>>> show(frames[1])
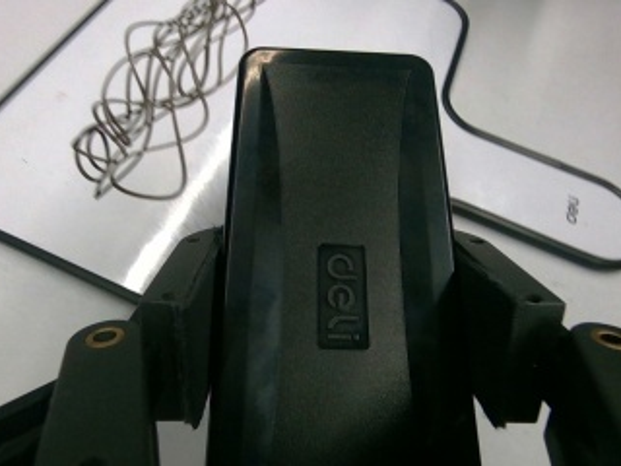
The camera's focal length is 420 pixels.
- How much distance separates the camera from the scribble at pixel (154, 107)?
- About 16.8 cm
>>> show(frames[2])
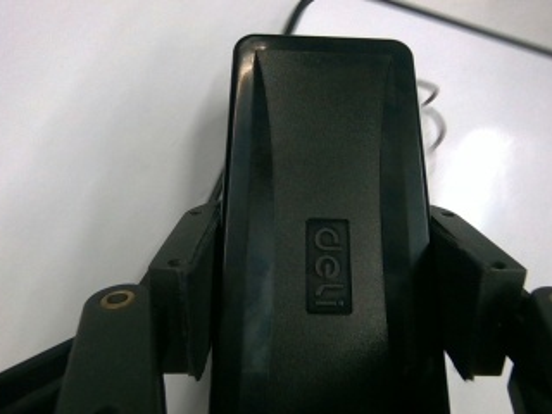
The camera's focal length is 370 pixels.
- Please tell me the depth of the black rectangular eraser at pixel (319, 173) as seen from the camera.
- About 8.2 cm
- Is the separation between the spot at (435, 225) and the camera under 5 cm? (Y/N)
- N
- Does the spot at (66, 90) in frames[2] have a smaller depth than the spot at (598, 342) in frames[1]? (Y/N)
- N
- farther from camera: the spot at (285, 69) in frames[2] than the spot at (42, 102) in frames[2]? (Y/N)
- N
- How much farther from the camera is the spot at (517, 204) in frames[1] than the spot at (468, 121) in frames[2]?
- 3.8 cm
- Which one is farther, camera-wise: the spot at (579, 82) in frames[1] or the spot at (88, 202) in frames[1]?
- The spot at (579, 82) in frames[1]
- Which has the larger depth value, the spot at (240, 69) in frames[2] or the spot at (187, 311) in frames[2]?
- The spot at (240, 69) in frames[2]
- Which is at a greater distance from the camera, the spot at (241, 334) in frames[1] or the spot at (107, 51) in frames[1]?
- The spot at (107, 51) in frames[1]
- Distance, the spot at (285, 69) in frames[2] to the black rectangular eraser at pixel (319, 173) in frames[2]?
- About 2.7 cm
